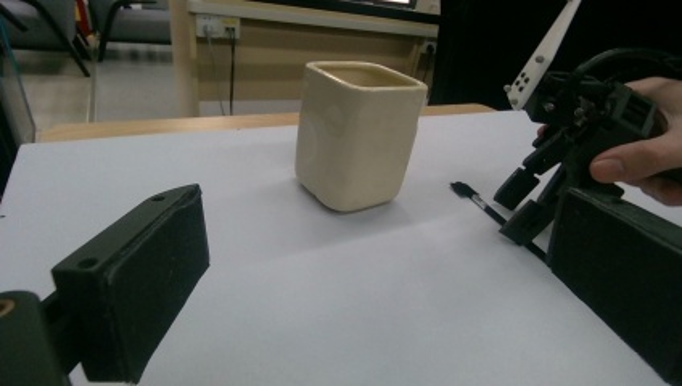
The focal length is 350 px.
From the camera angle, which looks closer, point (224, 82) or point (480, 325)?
point (480, 325)

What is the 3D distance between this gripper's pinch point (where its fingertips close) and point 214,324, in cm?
13.2

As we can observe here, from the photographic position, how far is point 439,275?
251mm

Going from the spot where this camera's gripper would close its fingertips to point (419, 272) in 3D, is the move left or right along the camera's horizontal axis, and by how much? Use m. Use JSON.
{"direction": "right", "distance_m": 0.046}

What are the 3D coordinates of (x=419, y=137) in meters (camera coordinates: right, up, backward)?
(0.110, 0.079, -0.495)

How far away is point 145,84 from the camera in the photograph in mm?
2707

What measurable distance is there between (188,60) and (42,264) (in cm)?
149.7

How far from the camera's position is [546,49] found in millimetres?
262

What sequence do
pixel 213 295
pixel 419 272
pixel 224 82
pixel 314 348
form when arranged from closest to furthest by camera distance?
pixel 314 348 < pixel 213 295 < pixel 419 272 < pixel 224 82

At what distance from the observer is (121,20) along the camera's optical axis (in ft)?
9.945

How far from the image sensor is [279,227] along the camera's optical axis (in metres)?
0.271

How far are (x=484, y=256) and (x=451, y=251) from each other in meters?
0.028

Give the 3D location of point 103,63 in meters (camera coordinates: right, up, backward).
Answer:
(-2.080, 1.136, -3.032)

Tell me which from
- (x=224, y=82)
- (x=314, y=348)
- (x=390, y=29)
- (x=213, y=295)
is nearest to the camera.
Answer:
(x=314, y=348)

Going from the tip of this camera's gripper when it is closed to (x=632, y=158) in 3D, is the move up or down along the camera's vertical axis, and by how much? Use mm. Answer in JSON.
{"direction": "up", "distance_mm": 25}

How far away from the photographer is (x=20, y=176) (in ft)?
0.937

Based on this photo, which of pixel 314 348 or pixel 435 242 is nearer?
pixel 314 348

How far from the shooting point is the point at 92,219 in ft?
0.819

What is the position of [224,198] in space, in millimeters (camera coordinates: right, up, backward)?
(-99, -5, -296)

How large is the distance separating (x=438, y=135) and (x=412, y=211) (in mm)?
226

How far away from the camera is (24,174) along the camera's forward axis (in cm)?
28.8

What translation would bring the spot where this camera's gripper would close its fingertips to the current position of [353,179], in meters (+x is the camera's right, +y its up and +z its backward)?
(-0.001, 0.013, -0.163)

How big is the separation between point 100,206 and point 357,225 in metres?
0.199

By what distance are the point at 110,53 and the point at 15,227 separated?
3936 mm

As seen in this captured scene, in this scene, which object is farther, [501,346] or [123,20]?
[123,20]

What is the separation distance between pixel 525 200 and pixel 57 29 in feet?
10.923

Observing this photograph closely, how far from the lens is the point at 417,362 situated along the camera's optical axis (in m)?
0.188
